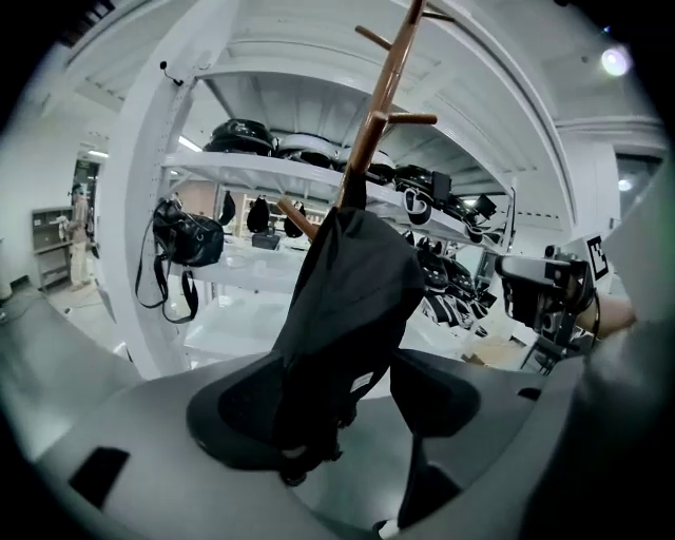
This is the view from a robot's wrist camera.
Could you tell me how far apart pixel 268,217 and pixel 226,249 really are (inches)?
Approx. 14.5 in.
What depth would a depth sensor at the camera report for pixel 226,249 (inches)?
Approx. 33.0 in.
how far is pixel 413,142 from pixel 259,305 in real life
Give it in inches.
Approx. 58.8 in.
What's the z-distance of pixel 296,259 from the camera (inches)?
Approx. 36.5 in.
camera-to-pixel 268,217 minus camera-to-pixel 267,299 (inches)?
Approx. -8.0 in.
